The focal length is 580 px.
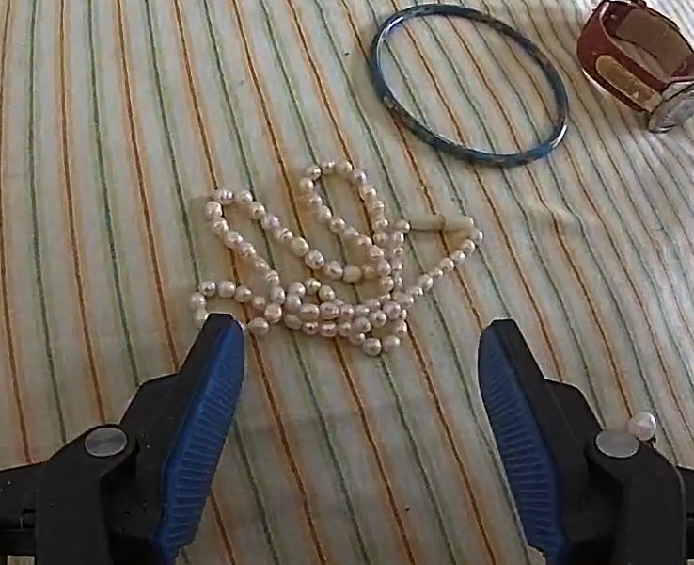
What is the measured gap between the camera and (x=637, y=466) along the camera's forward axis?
0.07 meters

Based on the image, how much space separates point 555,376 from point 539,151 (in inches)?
2.78

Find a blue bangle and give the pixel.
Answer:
[467, 93]

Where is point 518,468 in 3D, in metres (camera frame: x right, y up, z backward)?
(0.028, -0.032, -0.090)

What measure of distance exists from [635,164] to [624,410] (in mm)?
90

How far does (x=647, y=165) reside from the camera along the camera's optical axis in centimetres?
18.8

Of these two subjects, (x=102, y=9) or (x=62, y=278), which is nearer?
(x=62, y=278)

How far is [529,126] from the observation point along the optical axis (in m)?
0.18

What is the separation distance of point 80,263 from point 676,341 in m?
0.17

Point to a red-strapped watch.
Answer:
(639, 62)

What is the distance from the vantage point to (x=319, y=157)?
155mm

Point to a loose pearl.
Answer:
(639, 424)

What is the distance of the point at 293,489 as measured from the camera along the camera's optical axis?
0.402ft

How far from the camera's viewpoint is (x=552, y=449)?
80 millimetres

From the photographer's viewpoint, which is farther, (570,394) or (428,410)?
(428,410)

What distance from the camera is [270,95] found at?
159 mm

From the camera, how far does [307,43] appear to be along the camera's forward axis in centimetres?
17.0

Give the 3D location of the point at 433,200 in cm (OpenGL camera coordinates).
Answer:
(2.4, 2.3, -15.8)

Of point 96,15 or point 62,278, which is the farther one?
point 96,15

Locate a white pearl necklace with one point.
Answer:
(334, 314)

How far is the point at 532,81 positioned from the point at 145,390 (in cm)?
16.1
